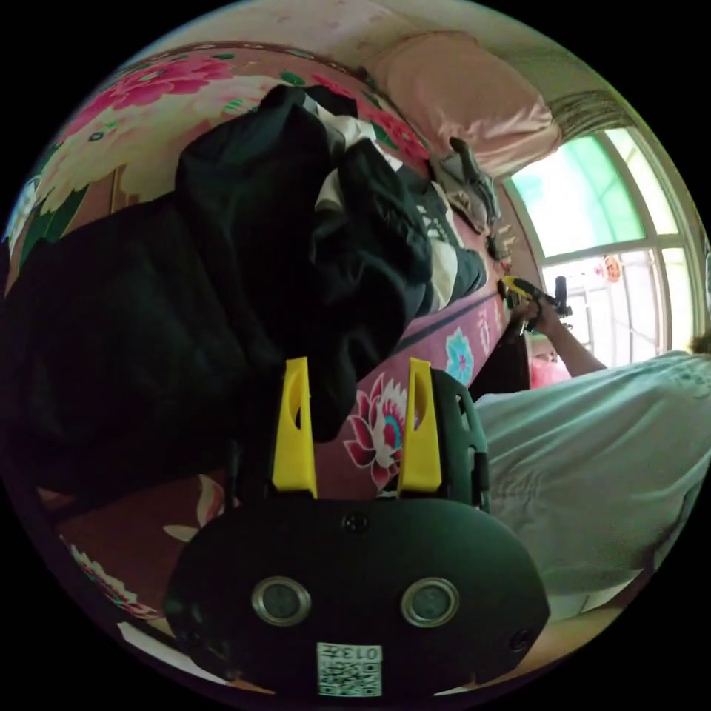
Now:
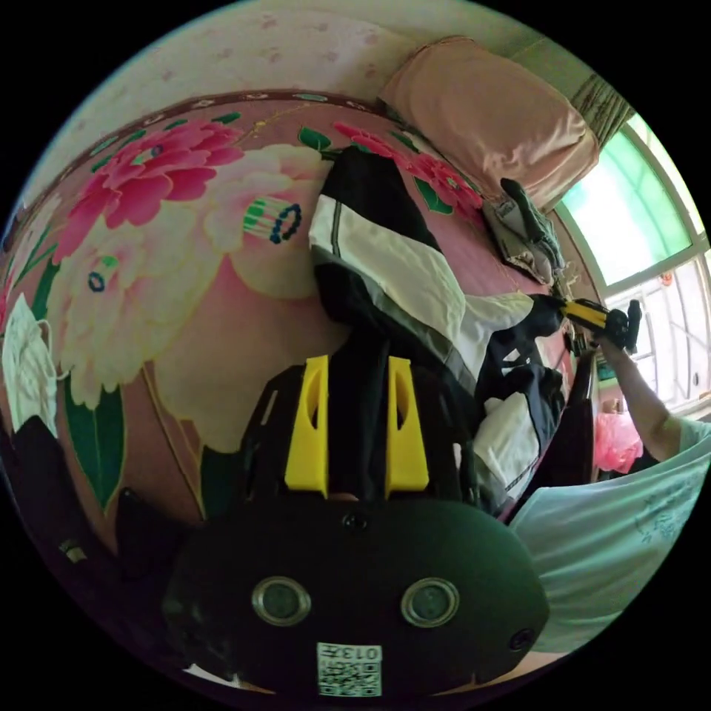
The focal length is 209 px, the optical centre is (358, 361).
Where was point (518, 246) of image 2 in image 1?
[455, 187]
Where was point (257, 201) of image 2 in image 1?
[237, 99]
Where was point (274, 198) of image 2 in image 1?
[250, 100]
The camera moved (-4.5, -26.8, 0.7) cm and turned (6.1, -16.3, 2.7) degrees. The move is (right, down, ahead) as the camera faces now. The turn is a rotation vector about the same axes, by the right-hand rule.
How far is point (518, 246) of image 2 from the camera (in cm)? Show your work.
In image 1: (455, 187)
Lens distortion: too large to triangulate
Depth ≈ 58.0 cm
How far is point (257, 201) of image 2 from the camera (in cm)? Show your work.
In image 1: (237, 99)
Lens distortion: too large to triangulate
Depth ≈ 31.0 cm
